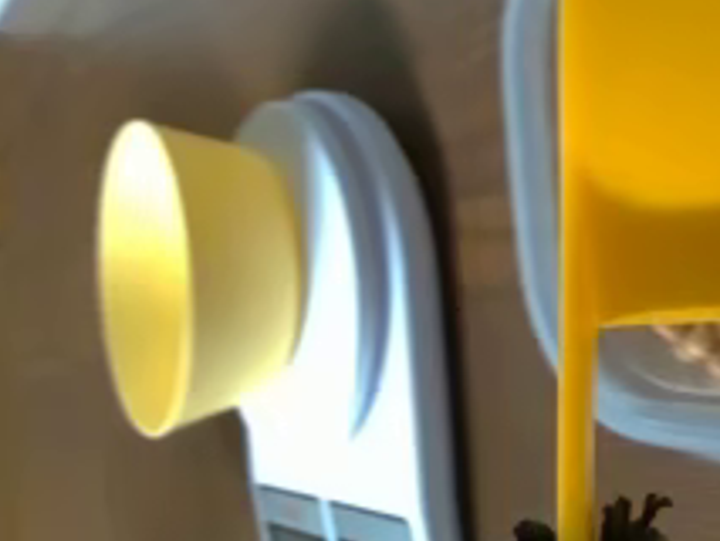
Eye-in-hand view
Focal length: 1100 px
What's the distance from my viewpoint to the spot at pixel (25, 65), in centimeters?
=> 102.1 centimeters from the camera.
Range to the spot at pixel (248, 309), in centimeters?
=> It's roughly 39.8 centimeters from the lens.
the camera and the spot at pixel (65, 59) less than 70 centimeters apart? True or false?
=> False
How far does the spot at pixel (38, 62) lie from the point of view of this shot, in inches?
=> Somewhere near 38.1 inches.
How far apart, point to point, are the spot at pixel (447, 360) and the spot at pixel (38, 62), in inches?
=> They're about 26.5 inches apart.
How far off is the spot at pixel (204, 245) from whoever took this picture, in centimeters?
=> Looks like 38.7 centimeters.
